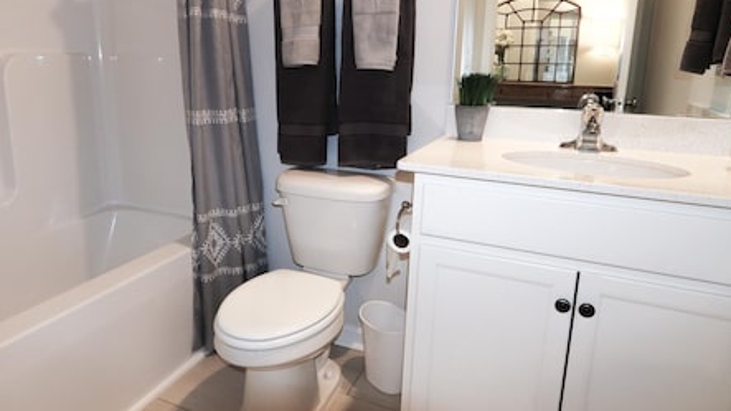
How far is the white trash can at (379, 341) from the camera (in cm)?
165.6
